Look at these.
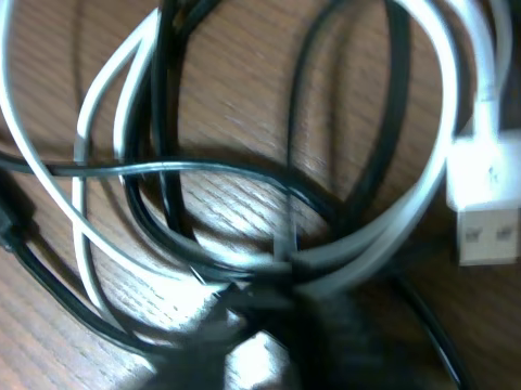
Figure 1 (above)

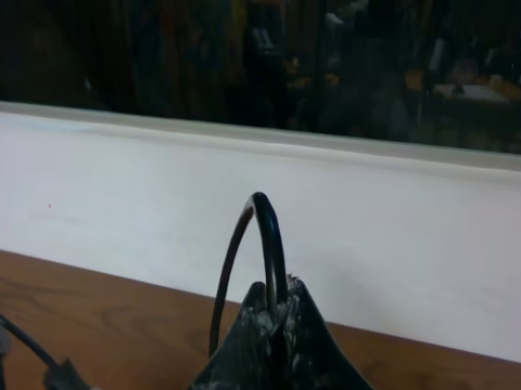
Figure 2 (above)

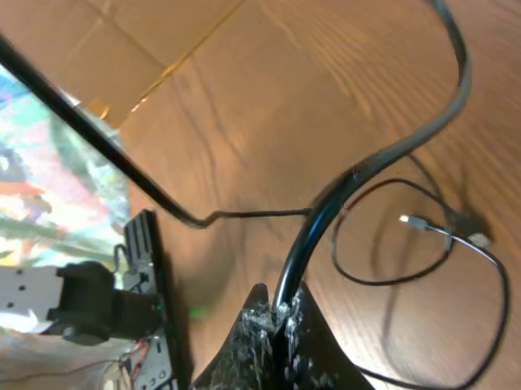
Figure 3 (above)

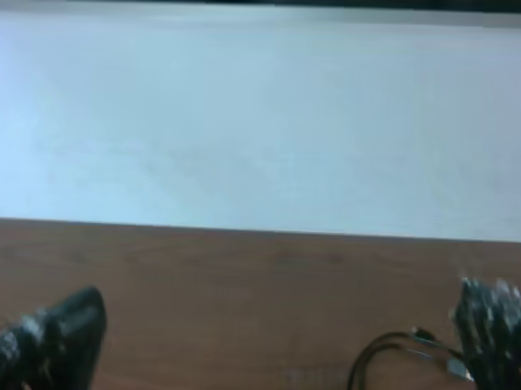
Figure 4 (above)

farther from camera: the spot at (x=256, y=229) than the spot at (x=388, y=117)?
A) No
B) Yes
B)
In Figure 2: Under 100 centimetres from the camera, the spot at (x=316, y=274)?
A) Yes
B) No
A)
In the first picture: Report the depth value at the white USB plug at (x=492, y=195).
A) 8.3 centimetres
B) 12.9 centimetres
A)
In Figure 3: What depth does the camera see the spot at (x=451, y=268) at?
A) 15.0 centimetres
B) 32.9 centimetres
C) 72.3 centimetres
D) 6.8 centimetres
B)
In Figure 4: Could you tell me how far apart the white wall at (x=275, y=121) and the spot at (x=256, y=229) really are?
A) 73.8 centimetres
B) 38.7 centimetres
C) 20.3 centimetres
C)
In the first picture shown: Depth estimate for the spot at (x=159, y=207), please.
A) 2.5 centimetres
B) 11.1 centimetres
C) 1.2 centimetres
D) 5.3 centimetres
B)
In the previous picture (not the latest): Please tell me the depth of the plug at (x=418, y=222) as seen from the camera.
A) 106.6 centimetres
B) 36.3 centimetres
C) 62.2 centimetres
B)
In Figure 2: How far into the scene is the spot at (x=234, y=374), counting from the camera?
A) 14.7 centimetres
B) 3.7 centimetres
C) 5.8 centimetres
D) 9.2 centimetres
C)
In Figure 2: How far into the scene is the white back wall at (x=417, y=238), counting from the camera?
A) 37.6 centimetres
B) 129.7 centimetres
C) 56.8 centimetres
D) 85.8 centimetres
C)
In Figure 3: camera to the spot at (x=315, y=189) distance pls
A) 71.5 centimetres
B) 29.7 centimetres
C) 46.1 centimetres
C)
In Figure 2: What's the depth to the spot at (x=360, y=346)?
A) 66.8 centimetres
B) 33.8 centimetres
A)
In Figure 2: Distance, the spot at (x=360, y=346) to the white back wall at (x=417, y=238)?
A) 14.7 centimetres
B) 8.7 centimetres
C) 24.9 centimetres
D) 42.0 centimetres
C)
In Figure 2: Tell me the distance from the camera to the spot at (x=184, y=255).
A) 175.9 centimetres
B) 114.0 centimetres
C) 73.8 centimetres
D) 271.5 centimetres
C)
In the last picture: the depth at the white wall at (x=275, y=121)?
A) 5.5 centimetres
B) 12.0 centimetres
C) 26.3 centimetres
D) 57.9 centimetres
D)
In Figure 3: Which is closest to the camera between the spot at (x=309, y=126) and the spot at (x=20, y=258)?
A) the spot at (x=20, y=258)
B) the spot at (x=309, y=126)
B)
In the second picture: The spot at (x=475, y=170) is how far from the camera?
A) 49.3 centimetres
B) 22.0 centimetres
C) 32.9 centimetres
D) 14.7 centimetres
A)
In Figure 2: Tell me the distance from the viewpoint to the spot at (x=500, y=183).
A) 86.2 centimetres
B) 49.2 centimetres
B)
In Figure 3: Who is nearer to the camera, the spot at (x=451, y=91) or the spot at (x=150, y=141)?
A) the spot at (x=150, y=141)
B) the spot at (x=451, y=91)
B)
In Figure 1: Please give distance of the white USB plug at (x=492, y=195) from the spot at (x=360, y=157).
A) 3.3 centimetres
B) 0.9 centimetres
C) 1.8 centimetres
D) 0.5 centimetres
A)
